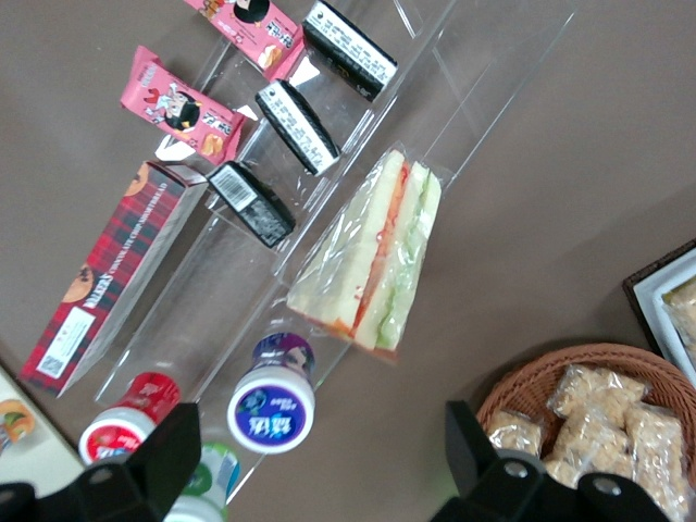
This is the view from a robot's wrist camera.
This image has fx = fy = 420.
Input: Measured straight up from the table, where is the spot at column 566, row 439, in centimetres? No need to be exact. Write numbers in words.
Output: six centimetres
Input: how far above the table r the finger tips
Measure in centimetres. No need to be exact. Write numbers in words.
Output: thirty-three centimetres
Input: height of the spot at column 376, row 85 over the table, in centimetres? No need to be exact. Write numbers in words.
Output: fourteen centimetres
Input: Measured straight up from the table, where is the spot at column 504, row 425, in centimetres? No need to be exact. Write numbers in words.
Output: five centimetres
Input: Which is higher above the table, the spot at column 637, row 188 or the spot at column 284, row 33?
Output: the spot at column 284, row 33
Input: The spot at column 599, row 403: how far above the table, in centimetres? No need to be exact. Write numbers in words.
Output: five centimetres
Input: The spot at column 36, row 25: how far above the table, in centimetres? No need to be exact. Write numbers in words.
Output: zero centimetres
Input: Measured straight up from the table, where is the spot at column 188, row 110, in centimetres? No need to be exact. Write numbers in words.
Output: seven centimetres
